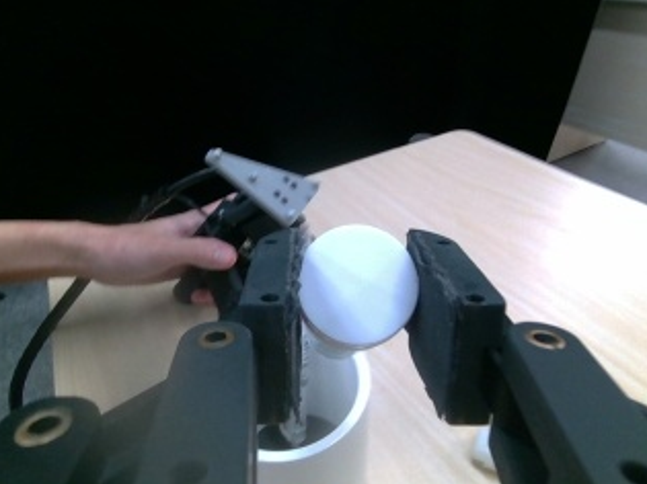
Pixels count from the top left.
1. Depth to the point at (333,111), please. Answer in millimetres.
Around 1010 millimetres.
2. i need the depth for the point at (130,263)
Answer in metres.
Around 0.325 metres.
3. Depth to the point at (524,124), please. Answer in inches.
Around 51.4 inches.
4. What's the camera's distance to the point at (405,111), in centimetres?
Around 110.3 centimetres.
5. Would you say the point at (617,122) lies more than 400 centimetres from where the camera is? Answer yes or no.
No.
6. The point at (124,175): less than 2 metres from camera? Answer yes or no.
Yes.
